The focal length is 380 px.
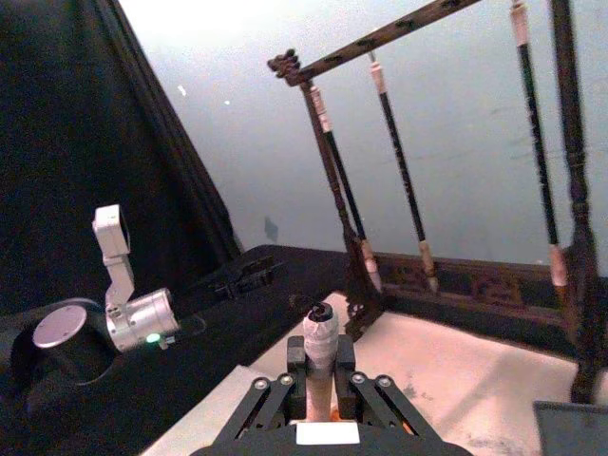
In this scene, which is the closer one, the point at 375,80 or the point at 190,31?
the point at 375,80

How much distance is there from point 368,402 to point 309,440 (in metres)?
0.037

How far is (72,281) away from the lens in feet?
2.874

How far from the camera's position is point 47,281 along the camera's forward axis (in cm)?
84.5

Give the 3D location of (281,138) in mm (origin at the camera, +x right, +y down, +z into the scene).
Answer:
(-41, -185, 768)

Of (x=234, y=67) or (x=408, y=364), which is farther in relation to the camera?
(x=234, y=67)

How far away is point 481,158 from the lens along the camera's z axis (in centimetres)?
48.7

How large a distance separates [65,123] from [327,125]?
76.5 cm

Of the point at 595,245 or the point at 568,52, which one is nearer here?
the point at 568,52

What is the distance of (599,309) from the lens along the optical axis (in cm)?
29.8

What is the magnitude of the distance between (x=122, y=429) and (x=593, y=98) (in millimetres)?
690

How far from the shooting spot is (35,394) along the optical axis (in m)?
0.715

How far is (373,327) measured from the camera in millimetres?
514

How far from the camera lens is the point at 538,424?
265mm

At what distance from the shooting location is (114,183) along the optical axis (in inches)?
37.19

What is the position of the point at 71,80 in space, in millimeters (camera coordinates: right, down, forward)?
(-556, -359, 895)

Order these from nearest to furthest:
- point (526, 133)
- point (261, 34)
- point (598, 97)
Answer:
point (598, 97) < point (526, 133) < point (261, 34)

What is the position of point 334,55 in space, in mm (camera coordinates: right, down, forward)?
(33, -171, 369)

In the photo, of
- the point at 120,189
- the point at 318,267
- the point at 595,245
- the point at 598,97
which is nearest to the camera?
the point at 595,245

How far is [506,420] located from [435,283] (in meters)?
0.139

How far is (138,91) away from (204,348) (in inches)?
28.66

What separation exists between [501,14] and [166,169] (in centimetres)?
87.2

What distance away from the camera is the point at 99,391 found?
0.627 metres
